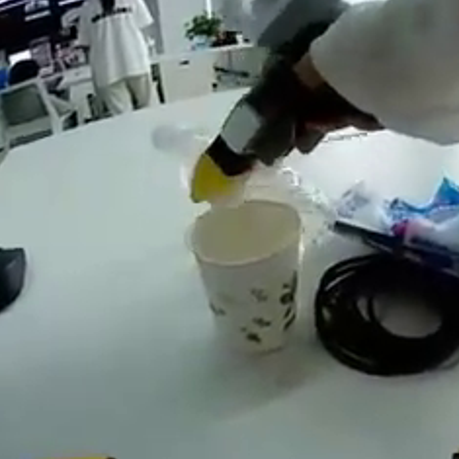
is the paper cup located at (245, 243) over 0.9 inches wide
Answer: yes
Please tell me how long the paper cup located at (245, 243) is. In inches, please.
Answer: 3.8 inches
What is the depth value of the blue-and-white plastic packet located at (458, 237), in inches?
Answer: 9.6 inches
